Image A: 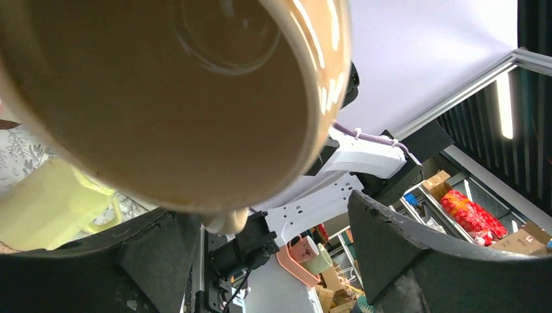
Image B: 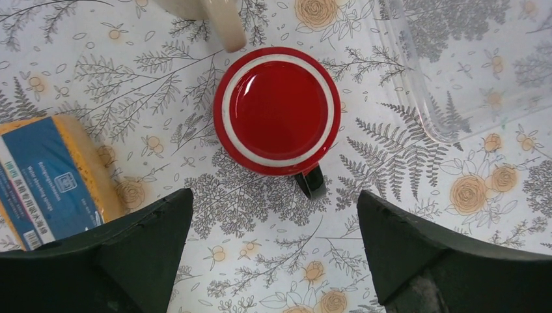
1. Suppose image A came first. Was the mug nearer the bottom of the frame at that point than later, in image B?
yes
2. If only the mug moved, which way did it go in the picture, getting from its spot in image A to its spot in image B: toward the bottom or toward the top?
toward the top
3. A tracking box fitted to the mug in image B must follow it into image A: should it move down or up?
down
